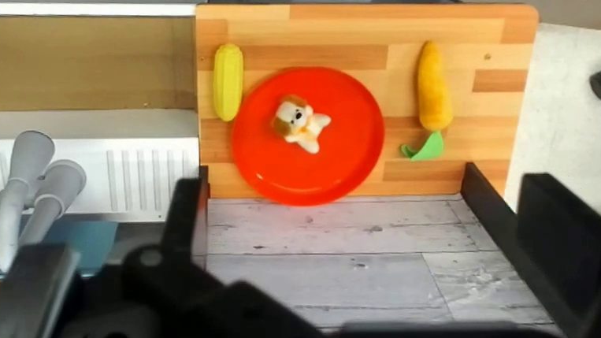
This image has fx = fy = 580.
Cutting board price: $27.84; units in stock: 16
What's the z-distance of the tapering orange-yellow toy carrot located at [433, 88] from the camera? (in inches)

25.3 inches.

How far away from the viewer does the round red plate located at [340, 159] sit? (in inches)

26.9 inches.

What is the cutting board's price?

The cutting board costs $27.84.

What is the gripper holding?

Nothing

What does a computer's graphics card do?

It produces the images that are shown on the screen.

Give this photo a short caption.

Toy dog on a red plate

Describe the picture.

A toy dog sits on a red plate on a wooden board, with a toy corn cob on one side and a toy carrot on the other, seen past a black gripper.

